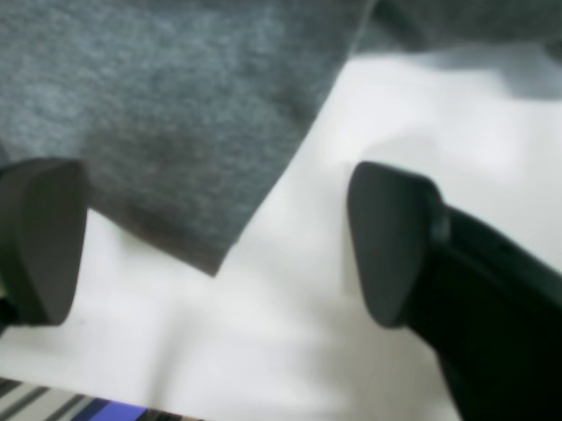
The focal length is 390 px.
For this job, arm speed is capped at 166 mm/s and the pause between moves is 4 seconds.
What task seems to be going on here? Handling or folding grey cloth
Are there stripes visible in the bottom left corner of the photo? Yes, there are
Guess how far the spot seen at (156,92) is from the lens. Give it in cm. Roughly is fine. Write numbers in words. twelve centimetres
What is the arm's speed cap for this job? The arm's speed is capped at 166 mm/s.
Say the depth of pixel (275,145). Give it in cm. Roughly is fine. Write numbers in words. twelve centimetres
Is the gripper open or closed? Open
